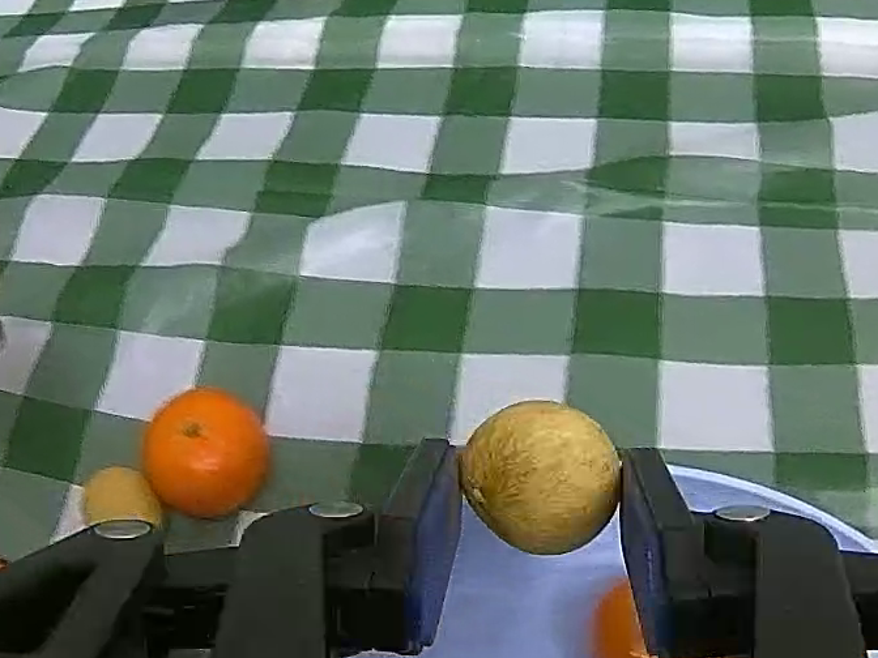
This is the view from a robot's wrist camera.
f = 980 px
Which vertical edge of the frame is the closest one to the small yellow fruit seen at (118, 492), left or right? left
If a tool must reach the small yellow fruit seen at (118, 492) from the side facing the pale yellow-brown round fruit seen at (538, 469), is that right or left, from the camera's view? right
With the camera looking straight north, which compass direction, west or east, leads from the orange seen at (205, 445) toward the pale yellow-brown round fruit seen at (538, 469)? east
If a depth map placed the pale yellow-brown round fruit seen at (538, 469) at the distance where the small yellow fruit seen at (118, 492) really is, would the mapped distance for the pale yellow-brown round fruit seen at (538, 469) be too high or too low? too high
